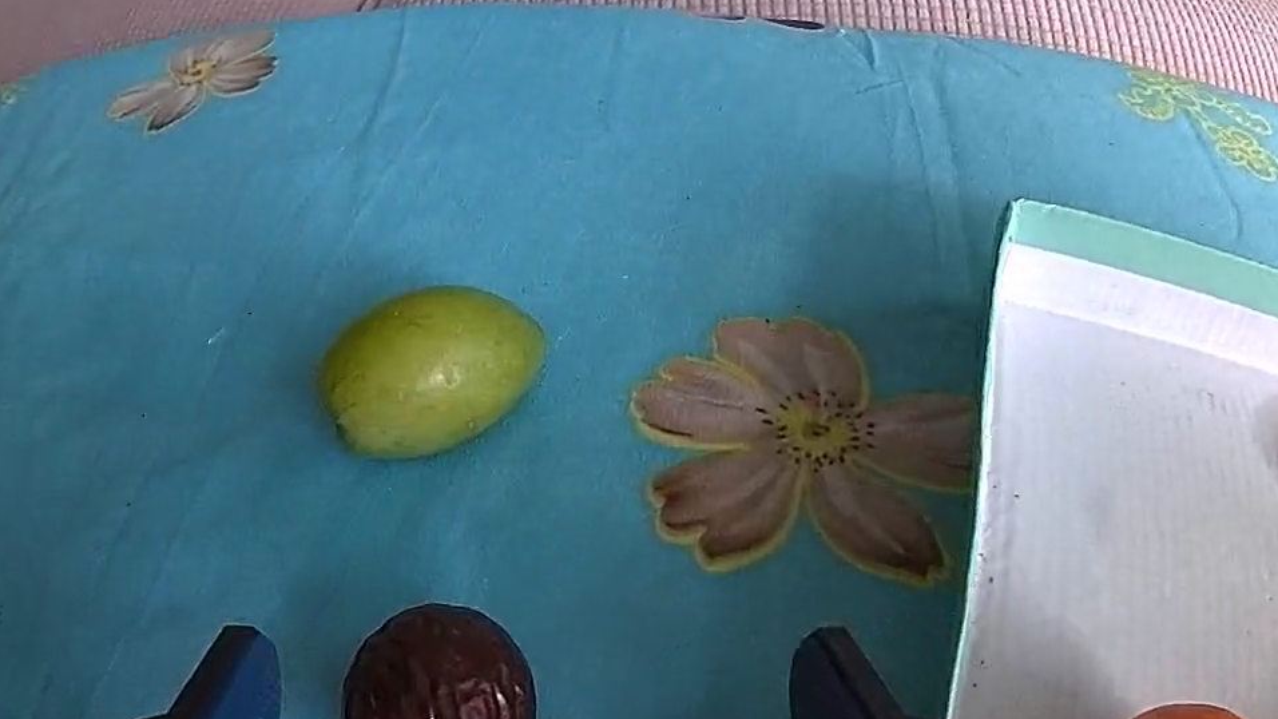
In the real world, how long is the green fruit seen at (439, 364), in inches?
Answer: 1.9 in
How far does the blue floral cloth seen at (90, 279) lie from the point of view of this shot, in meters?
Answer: 0.252 m
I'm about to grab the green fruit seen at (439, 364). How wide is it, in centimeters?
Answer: 3.5 cm
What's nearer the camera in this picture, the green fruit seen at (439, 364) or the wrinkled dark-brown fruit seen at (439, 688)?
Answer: The wrinkled dark-brown fruit
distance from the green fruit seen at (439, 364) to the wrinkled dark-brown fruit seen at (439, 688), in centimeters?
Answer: 7.3 cm
